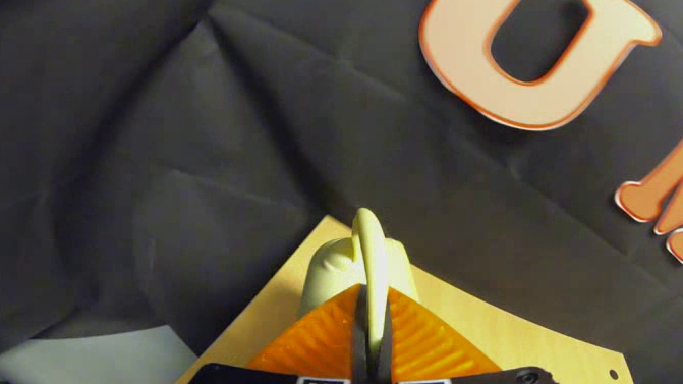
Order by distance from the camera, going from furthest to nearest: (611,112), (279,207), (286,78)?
(279,207)
(286,78)
(611,112)

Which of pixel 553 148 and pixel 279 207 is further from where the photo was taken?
pixel 279 207

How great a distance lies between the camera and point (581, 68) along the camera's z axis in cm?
37.4

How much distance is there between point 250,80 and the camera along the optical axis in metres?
0.613

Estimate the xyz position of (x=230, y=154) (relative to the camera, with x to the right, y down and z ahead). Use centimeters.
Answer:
(-25.7, -9.2, 71.5)

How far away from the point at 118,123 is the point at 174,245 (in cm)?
39.9

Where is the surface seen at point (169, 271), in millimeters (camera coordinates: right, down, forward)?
(-467, 254, 776)

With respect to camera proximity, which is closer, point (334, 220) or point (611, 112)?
point (611, 112)

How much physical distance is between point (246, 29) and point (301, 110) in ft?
0.721

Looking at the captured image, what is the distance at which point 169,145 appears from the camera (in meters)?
0.626

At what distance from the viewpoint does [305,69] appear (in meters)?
0.580

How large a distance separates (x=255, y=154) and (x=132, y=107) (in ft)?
1.012

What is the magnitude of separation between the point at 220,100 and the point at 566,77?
0.657 metres

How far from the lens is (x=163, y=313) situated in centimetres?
81.0

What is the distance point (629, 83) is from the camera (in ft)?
1.135

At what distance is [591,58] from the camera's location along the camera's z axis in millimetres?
357

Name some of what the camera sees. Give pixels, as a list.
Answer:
- case (332,271)

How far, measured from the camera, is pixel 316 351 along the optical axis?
9.2cm
